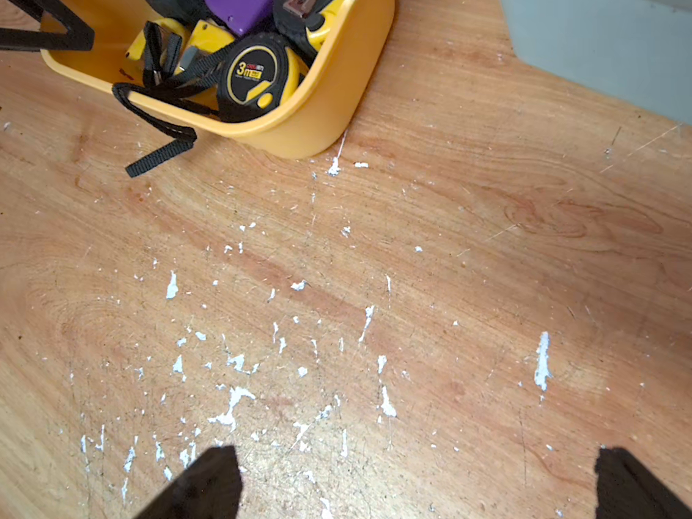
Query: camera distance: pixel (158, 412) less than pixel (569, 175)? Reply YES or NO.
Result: NO.
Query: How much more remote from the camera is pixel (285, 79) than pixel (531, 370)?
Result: Pixel (285, 79) is farther by 66mm.
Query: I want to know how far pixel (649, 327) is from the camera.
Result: Approximately 184mm.
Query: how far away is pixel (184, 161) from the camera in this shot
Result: Depth: 342mm.
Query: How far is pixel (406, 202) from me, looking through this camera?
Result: I'd estimate 255mm.
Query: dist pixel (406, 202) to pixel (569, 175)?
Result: approx 98mm
